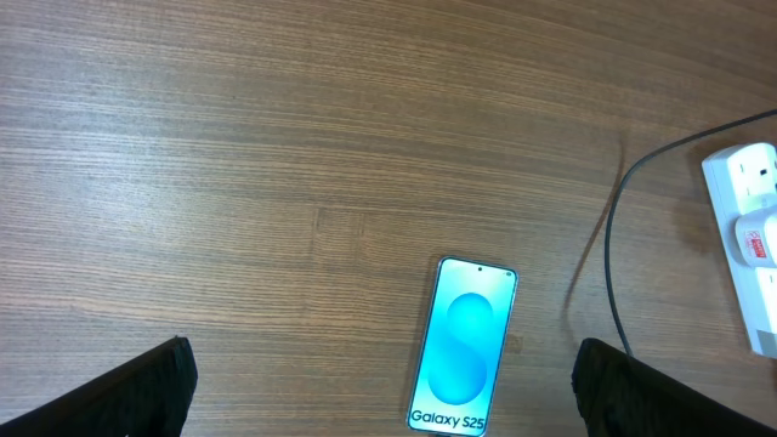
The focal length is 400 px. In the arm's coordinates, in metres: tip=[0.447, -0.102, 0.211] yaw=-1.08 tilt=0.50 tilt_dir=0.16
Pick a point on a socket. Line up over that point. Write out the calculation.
Socket: at (741, 168)
Going straight down, the gripper lands at: (338, 264)
Offset right in the picture: about 0.358 m
Offset up in the picture: about 0.087 m
Picture right, in the arm's axes = (cos(yaw), sin(yaw)) = (cos(-1.08), sin(-1.08)) = (0.471, -0.882)
Picture up, in the arm's axes = (-sin(yaw), cos(yaw)) = (0.882, 0.471)
Move = offset right * picture right + offset up * picture up = 0.358 * (0.471, -0.882) + 0.087 * (0.882, 0.471) = (0.245, -0.275) m
Target = tip + move = (0.447, -0.102) + (0.245, -0.275) = (0.692, -0.377) m
Length of the move = sqrt(0.245^2 + (-0.275)^2) = 0.368 m
Lined up before the move (within 0.02 m)? 0.368 >= 0.02, so no
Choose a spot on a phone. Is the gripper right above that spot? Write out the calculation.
Phone: at (476, 285)
Going straight down, the gripper lands at: (338, 264)
Offset right in the picture: about 0.114 m
Offset up in the picture: about -0.018 m
Picture right, in the arm's axes = (cos(yaw), sin(yaw)) = (cos(-1.08), sin(-1.08)) = (0.471, -0.882)
Picture up, in the arm's axes = (-sin(yaw), cos(yaw)) = (0.882, 0.471)
Move = offset right * picture right + offset up * picture up = 0.114 * (0.471, -0.882) + (-0.018) * (0.882, 0.471) = (0.038, -0.109) m
Target = tip + move = (0.447, -0.102) + (0.038, -0.109) = (0.485, -0.211) m
Length of the move = sqrt(0.038^2 + (-0.109)^2) = 0.115 m
Lined up (within 0.02 m)? 0.115 >= 0.02, so no
